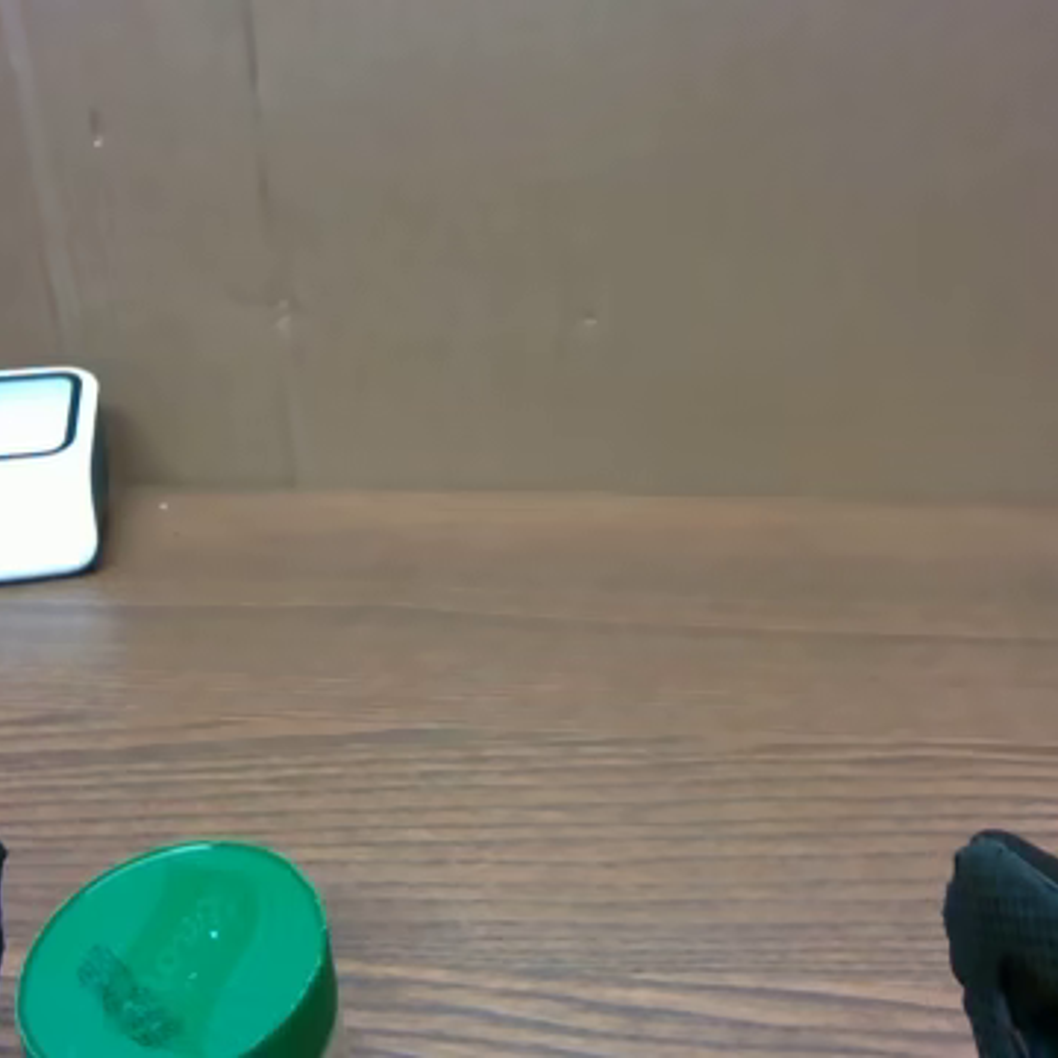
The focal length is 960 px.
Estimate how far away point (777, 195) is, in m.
0.543
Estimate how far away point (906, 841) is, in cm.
34.8
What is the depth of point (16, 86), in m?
0.551
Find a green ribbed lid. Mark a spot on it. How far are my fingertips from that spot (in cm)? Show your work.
Where the fingertips would meet: pixel (492, 875), depth: about 9.5 cm
Green ribbed lid: pixel (180, 965), depth: about 20.6 cm
Forward = object depth - fingertip depth = 20.6 - 9.5 = 11.1 cm
Right of the fingertips: about -6.8 cm
Down from the fingertips: about 6.1 cm
Distance = sqrt(forward^2 + right^2 + down^2) = sqrt(11.1^2 + (-6.8)^2 + 6.1^2) = 14.4 cm
